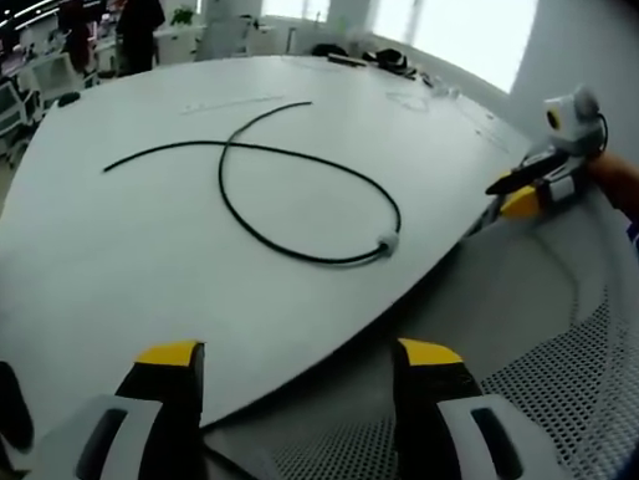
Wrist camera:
sensor-to-spot at 184,152 distance: 39 cm
measured depth of the spot at 267,27: 241 cm
depth reading for the spot at 213,333: 22 cm
depth reading for the spot at 386,62: 129 cm
measured distance the spot at 184,152 to the spot at 386,62: 144 cm
depth order the spot at 335,379 vs the spot at 108,223 - farther: the spot at 108,223
the spot at 117,185 distance to camera: 31 cm
